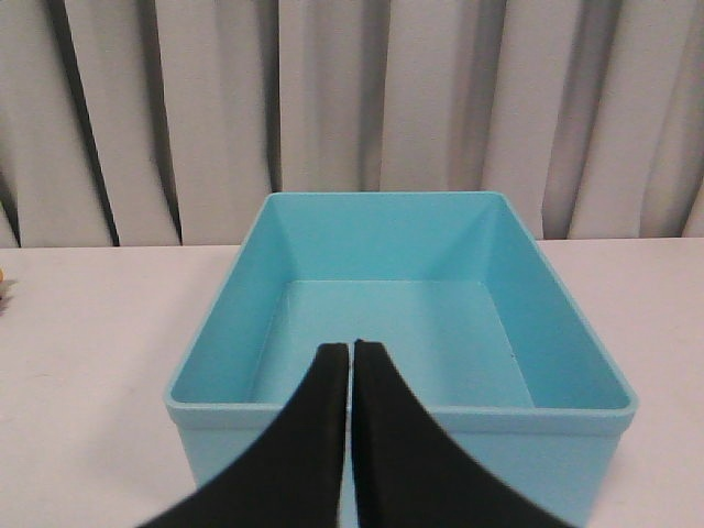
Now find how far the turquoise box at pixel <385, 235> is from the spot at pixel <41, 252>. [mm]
Around 433 millimetres
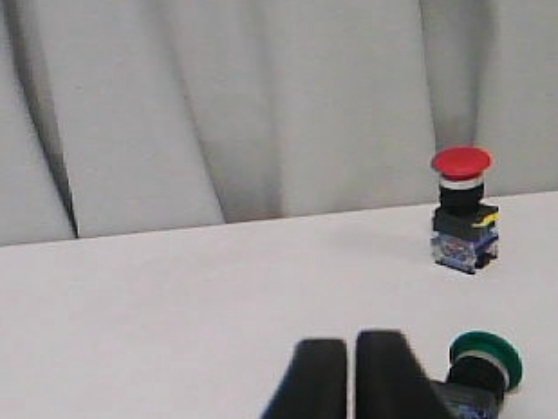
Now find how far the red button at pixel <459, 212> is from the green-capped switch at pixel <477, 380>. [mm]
Around 158 millimetres
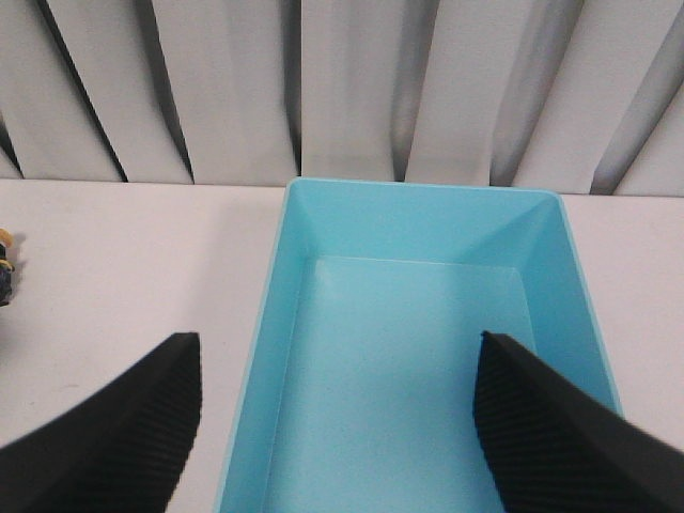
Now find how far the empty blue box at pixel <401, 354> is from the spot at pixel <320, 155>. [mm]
Around 234 millimetres
